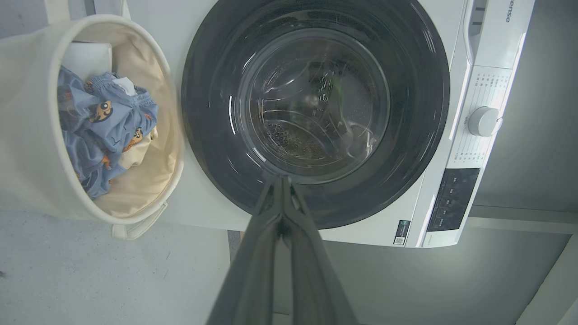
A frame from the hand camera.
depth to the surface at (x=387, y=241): 55.4 centimeters
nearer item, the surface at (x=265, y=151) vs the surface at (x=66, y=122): The surface at (x=66, y=122)
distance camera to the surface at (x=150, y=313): 72.3 centimeters
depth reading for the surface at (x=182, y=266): 91.8 centimeters
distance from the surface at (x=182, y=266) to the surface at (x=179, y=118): 70.7 centimeters
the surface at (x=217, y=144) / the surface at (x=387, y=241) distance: 47.4 centimeters
